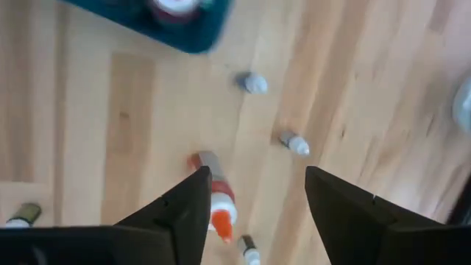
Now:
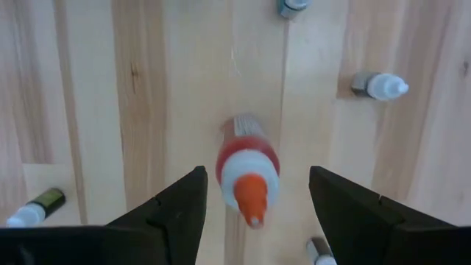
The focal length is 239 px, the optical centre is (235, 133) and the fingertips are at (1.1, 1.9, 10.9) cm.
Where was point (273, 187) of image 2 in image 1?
[233, 214]
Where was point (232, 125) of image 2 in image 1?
[197, 158]
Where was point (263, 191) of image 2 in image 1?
[229, 221]
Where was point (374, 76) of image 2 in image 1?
[293, 137]
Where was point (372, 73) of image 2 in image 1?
[291, 133]
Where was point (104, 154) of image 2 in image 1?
[86, 177]
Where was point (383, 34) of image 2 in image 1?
[301, 108]
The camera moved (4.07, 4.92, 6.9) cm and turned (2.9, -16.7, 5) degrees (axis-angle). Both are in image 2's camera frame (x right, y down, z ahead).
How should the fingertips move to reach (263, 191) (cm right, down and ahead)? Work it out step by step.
Same point in image 1: (229, 221)
Lens distortion: small
Without the rotation = (229, 221) rotated by (-2.9, 16.7, -5) degrees = (310, 236)
Shift in x = 310 − 263 = 47 px
Pixels from centre = 310 − 235 = 75 px
Depth = (focal length × move right − pixels from centre × move ahead) / shift = (239 × 4.07 − 75 × 6.9) / 47 = (972.73 − 517.5) / 47 = 455.23 / 47 = 9.7 cm
Right of the camera = (x − centre x) × depth / focal length = (263 − 235) × 9.7 / 239 = 1.1 cm
Down from the camera = (y − centre y) × depth / focal length = (191 − 133) × 9.7 / 239 = 2.4 cm
From the fingertips = (right, down, depth) − fingertips = (1.1, 2.4, 9.7) − (1.1, 1.9, 10.9) = (0.0, 0.5, -1.2) cm
Between the fingers? yes
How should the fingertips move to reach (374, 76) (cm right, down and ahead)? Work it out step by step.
Same point in image 1: (293, 137)
Lens distortion: small
Without the rotation = (293, 137) rotated by (-2.9, 16.7, -5) degrees = (376, 141)
Shift in y = 141 − 76 = 65 px
Pixels from centre = 141 − 133 = 8 px
Depth = (focal length × move down − pixels from centre × move ahead) / shift = (239 × 4.92 − 8 × 6.9) / 65 = (1175.88 − 55.2) / 65 = 1120.68 / 65 = 17.2 cm
Right of the camera = (x − centre x) × depth / focal length = (374 − 235) × 17.2 / 239 = 10.0 cm
Down from the camera = (y − centre y) × depth / focal length = (76 − 133) × 17.2 / 239 = -4.1 cm
From the fingertips = (right, down, depth) − fingertips = (10.0, -4.1, 17.2) − (1.1, 1.9, 10.9) = (8.9, -6.0, 6.3) cm
Between the fingers? no
